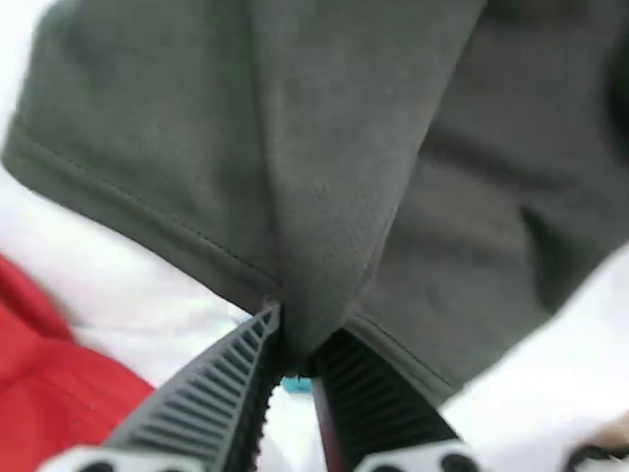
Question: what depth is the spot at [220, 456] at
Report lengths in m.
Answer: 0.08 m

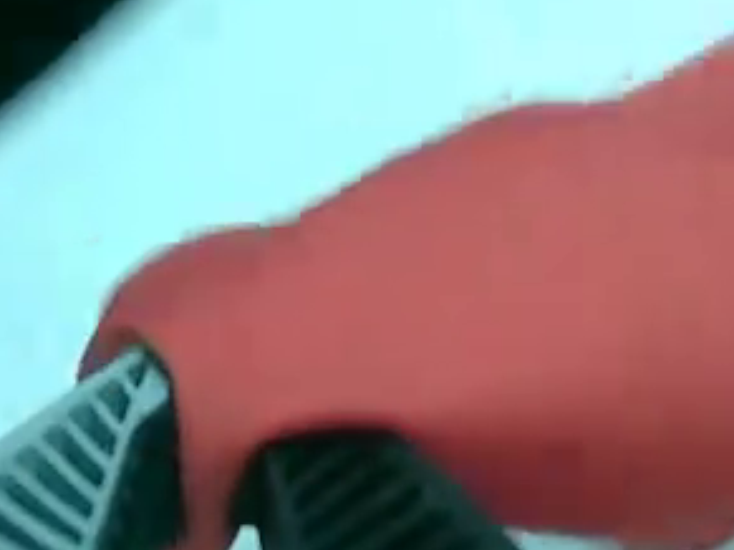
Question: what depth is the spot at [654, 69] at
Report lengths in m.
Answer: 0.40 m

